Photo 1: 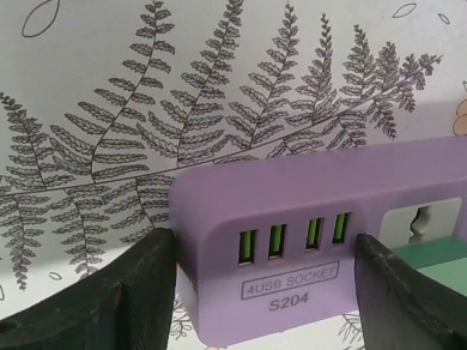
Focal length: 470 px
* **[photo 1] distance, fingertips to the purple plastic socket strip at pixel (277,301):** 0.8 in
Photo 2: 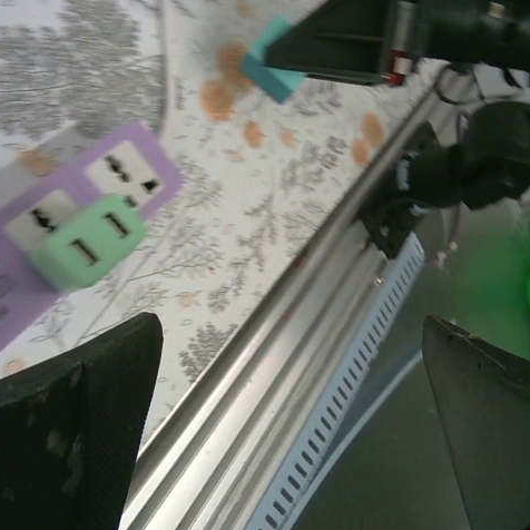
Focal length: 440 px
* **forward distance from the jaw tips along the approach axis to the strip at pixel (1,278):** 1.6 in
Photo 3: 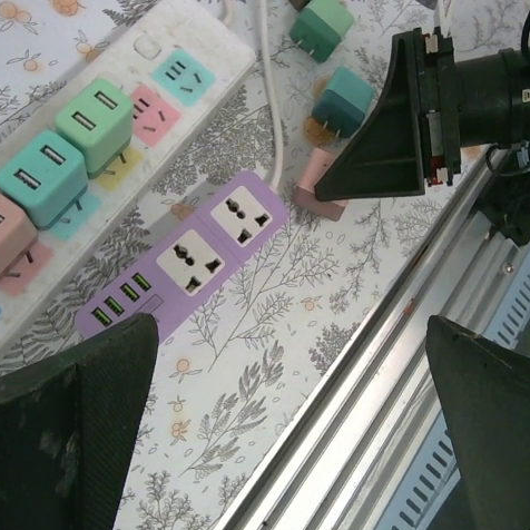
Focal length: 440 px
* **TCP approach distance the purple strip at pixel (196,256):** 4.3 in
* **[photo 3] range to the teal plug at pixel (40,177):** 8.6 in
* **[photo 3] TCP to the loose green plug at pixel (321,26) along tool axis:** 12.4 in
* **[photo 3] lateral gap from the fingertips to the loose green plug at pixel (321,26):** Right: 1.0 in
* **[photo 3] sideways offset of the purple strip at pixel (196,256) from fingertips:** Left: 2.4 in
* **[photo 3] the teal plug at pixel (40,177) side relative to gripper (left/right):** Left
